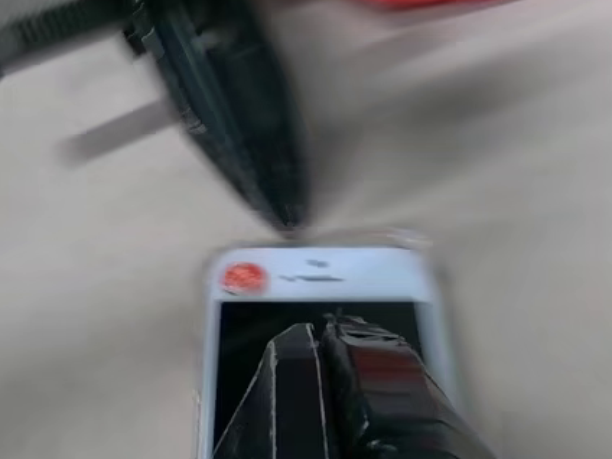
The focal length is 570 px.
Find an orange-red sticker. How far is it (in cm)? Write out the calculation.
Pixel: (244, 277)
Edges: (223, 279), (266, 279)
Size in the image = 266 - 223 = 43 px
True size ≈ 1.1 cm
Distance = focal length × true size / size in the image = 570 × 1.1 / 43 = 14.6 cm
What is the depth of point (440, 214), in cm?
15.5
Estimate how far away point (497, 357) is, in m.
0.133
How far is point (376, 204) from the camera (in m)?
0.160
